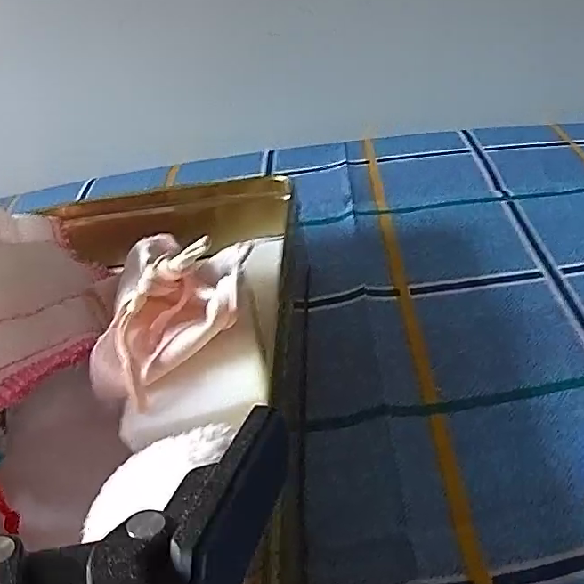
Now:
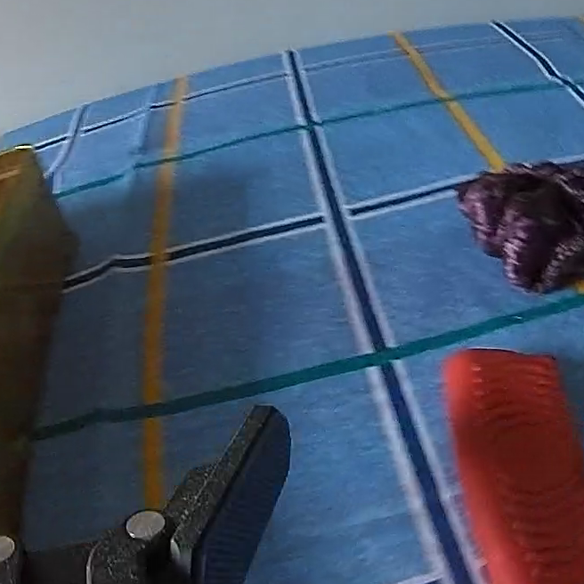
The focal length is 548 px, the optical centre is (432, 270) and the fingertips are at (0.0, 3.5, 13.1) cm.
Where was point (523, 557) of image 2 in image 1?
out of view
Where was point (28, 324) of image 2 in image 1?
[303, 330]
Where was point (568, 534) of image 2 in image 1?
out of view
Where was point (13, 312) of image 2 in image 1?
[293, 318]
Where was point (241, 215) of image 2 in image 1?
[470, 264]
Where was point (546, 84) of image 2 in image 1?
out of view
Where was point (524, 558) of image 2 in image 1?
out of view
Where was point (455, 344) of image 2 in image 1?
out of view
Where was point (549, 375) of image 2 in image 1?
out of view
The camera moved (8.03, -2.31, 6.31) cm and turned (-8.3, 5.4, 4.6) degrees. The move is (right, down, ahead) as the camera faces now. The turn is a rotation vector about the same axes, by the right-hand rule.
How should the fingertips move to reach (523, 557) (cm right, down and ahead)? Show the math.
Match in image 1: out of view, so can't triangulate
Depth ≈ 12.0 cm
Right of the camera ≈ 2.2 cm
Down from the camera ≈ 7.1 cm
Offset = (right, down, depth) − fingertips = (2.2, 7.1, 12.0) − (0.0, 3.5, 13.1) = (2.2, 3.6, -1.1) cm
Between the fingers? no
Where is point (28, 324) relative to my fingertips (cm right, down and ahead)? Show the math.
Match in image 1: (303, 330)
Lens distortion: too large to triangulate
Depth ≈ 17.1 cm
Right of the camera ≈ -15.8 cm
Down from the camera ≈ 2.1 cm
Offset = (right, down, depth) − fingertips = (-15.8, 2.1, 17.1) − (0.0, 3.5, 13.1) = (-15.8, -1.4, 4.0) cm
Between the fingers? no
